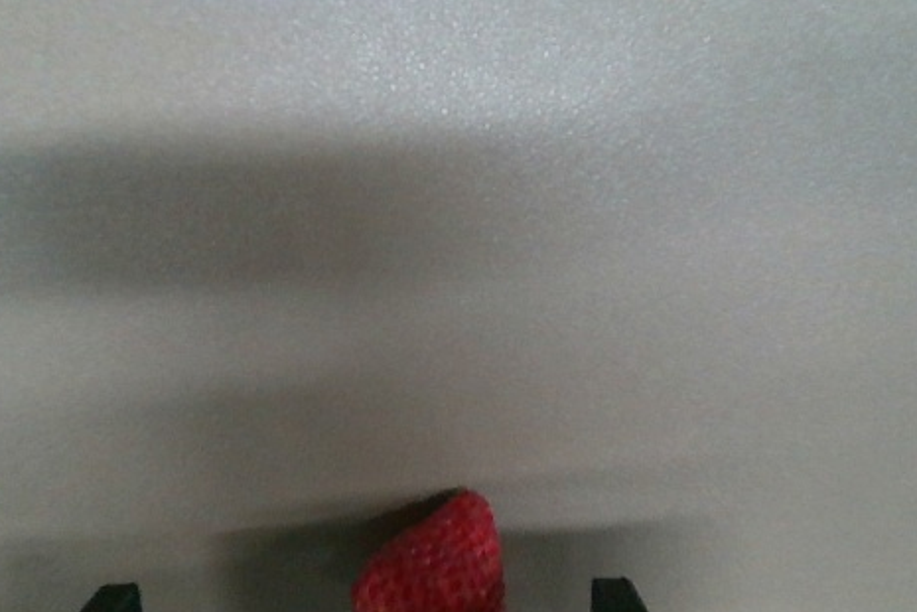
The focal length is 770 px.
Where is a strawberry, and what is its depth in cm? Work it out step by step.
Location: (428, 595)
Edges: (354, 604), (503, 593)
Apparent size = sqrt((503 - 354)^2 + (604 - 593)^2) = 149 px
Physical size ≈ 2.8 cm
Depth = focal length * physical size / apparent size = 770 * 2.8 / 149 = 14.5 cm
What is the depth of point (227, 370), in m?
0.151
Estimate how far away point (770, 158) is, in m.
0.145
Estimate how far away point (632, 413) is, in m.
0.156
